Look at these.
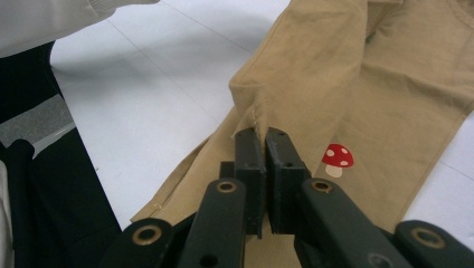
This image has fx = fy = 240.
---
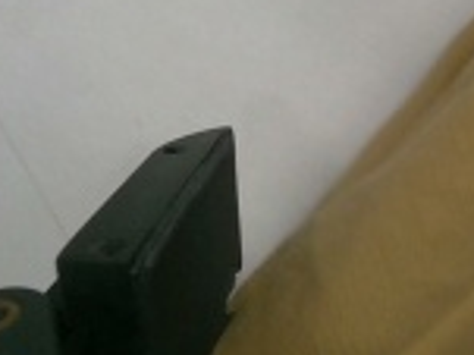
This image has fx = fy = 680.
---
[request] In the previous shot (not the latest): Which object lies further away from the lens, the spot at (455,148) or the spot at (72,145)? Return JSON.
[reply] {"value": "spot at (72,145)"}
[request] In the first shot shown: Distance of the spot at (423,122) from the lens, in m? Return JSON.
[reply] {"value_m": 0.192}
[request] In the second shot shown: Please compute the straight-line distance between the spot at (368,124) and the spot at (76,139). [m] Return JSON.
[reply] {"value_m": 0.052}
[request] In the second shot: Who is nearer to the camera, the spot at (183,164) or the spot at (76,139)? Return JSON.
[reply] {"value": "spot at (183,164)"}
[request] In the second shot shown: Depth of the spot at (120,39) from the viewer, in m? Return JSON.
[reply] {"value_m": 0.136}
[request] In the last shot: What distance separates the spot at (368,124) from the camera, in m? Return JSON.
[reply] {"value_m": 0.124}
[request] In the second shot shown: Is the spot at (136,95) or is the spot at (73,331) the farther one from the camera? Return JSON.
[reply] {"value": "spot at (136,95)"}
